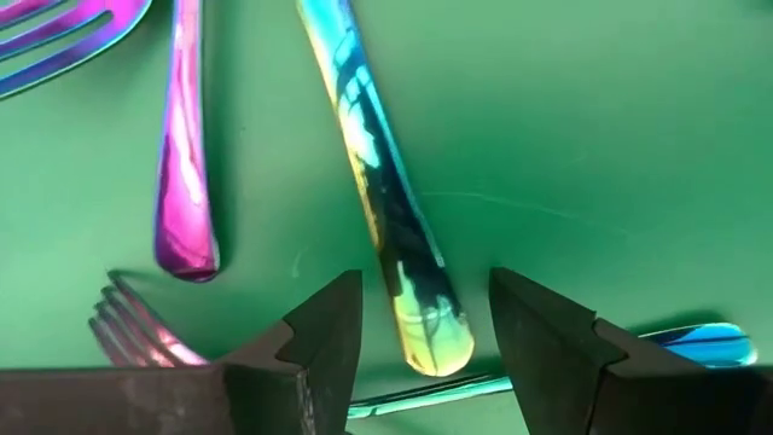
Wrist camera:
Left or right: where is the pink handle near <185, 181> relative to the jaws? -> left
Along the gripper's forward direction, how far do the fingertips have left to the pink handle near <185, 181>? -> 0.3 inches
